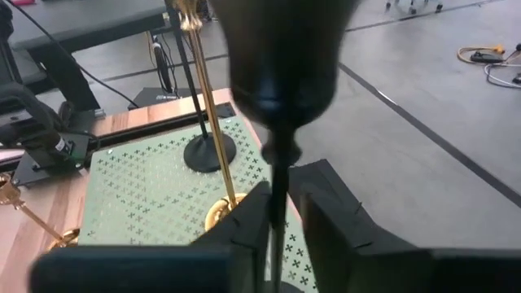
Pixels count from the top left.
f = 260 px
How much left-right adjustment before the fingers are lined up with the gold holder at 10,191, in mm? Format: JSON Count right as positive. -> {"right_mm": -307}
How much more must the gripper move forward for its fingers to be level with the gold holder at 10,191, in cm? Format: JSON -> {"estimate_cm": 17.3}
